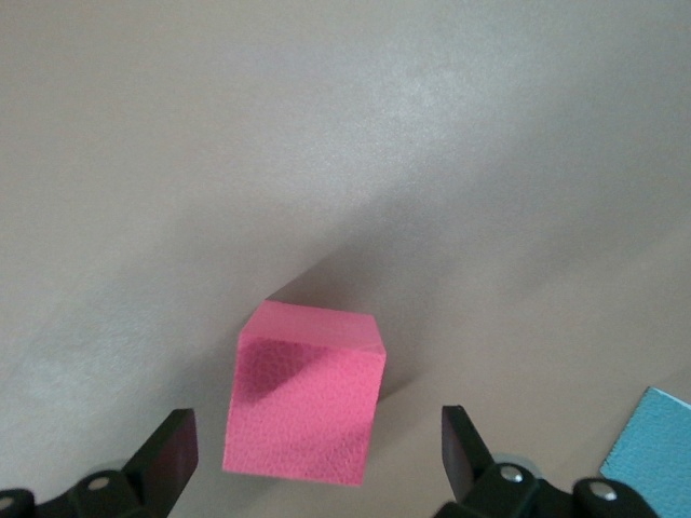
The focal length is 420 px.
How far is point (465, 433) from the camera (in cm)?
12.7
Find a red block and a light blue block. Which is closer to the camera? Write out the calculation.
Red block: at (305, 405), depth ≈ 17.1 cm
Light blue block: at (650, 447), depth ≈ 22.3 cm
Comparison: 17.1 < 22.3
Answer: red block
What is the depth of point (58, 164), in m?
0.209
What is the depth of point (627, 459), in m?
0.232
